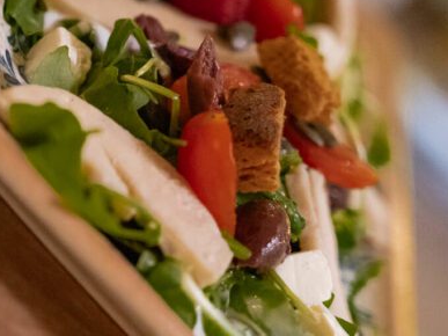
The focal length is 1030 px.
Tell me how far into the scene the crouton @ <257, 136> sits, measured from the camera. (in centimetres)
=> 25.0
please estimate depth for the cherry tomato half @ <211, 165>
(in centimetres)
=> 24.2
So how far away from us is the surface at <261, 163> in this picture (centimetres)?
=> 25.0
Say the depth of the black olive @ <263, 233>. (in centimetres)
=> 24.9
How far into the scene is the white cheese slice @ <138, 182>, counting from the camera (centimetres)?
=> 23.2
